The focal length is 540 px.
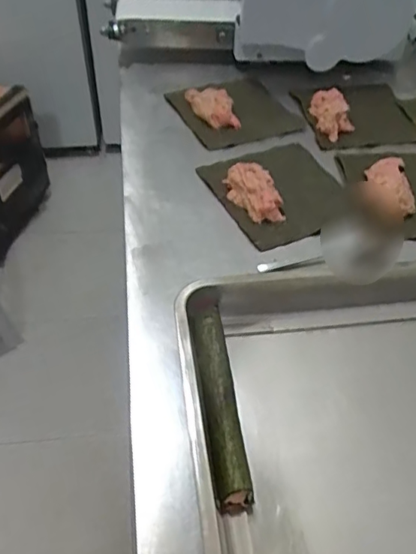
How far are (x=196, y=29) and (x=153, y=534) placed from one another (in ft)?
2.743

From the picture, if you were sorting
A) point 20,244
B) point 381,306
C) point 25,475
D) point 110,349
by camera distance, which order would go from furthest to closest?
point 20,244
point 110,349
point 25,475
point 381,306

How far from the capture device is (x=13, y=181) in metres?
1.659

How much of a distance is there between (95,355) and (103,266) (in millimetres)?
268

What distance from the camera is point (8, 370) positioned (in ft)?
4.678

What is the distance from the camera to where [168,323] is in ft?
2.038

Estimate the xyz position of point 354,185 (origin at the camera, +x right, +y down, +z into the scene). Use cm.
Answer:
(20.3, -12.8, 75.5)

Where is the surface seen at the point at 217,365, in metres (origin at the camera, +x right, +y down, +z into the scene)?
(0.009, 0.089, 0.539)

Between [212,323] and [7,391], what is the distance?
101.2 centimetres

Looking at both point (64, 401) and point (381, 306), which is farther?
point (64, 401)

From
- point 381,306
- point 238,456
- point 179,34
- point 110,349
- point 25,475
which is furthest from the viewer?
point 110,349

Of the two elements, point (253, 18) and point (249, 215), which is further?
point (253, 18)

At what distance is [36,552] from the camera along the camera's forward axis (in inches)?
46.08

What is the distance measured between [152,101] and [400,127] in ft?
1.401

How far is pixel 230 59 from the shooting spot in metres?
0.974

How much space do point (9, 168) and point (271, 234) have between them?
1.167 m

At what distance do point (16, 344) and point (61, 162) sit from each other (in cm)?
87.1

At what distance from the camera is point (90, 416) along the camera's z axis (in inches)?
53.15

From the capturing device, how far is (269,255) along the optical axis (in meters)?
0.672

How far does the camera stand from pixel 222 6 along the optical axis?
1083 millimetres

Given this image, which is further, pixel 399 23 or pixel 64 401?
pixel 64 401

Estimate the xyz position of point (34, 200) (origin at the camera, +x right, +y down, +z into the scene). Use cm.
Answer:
(-56.1, -24.9, 176.2)

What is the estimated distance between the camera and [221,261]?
2.187 ft
